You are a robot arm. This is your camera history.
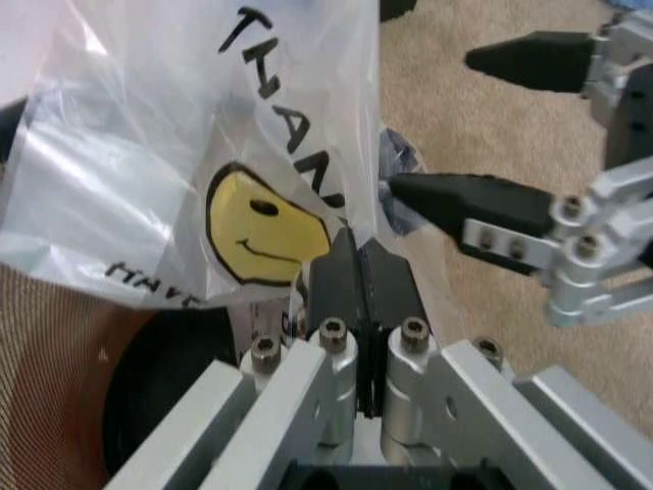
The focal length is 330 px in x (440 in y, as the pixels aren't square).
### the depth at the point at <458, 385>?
Close to 72 mm.

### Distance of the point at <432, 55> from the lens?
Looks like 657 mm.

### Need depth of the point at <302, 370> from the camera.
It's about 75 mm away.

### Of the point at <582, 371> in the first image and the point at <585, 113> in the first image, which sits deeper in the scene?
Farther: the point at <585, 113> in the first image

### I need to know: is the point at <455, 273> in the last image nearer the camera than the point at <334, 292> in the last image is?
No

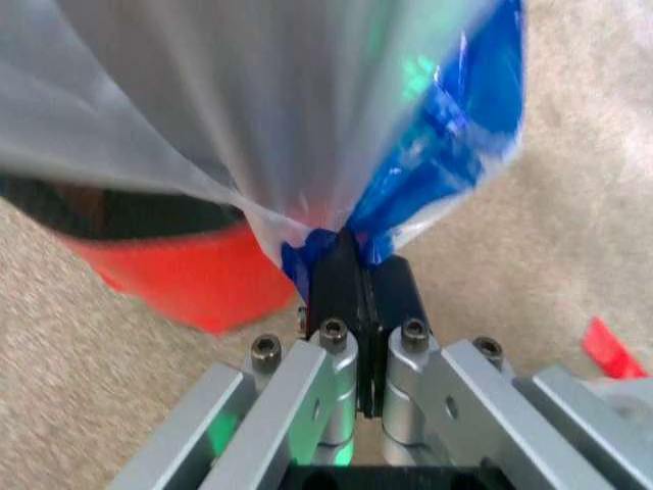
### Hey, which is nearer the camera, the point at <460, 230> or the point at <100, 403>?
The point at <100, 403>, it seems.

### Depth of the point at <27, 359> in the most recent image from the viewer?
Depth: 296 mm.

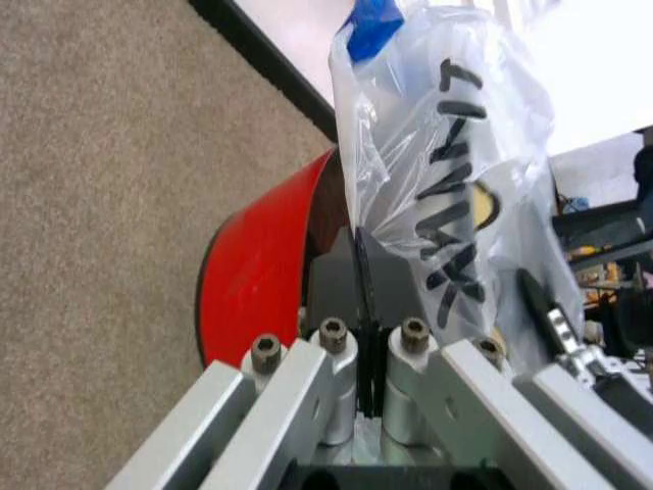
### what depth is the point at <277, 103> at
Depth: 565 mm.

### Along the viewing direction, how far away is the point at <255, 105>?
It's about 527 mm away.

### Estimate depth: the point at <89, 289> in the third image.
Depth: 327 mm.

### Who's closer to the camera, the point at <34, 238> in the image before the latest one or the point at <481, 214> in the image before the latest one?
The nearer one is the point at <34, 238> in the image before the latest one.

